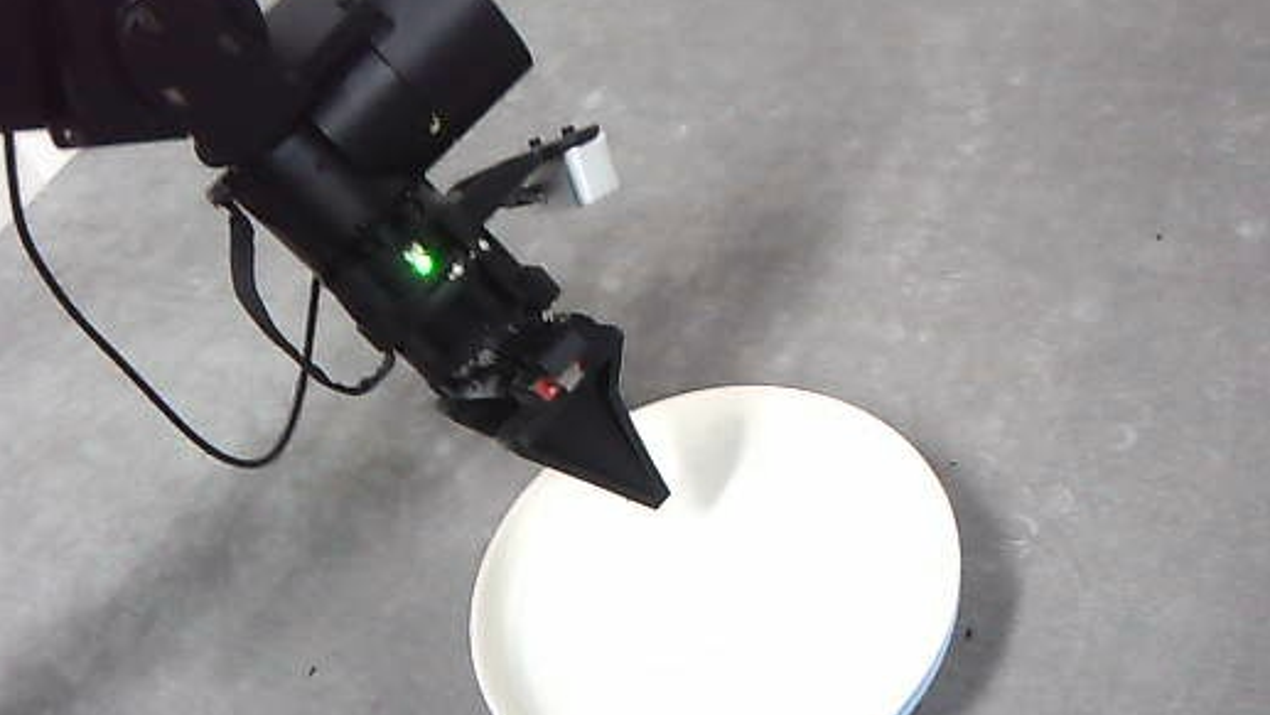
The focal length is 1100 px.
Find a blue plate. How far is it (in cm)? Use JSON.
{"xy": [897, 713], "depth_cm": 40.9}
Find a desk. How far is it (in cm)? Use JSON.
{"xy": [1141, 227], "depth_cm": 55.4}
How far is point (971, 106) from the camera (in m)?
0.64
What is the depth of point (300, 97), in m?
0.36
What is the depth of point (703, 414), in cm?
50.5
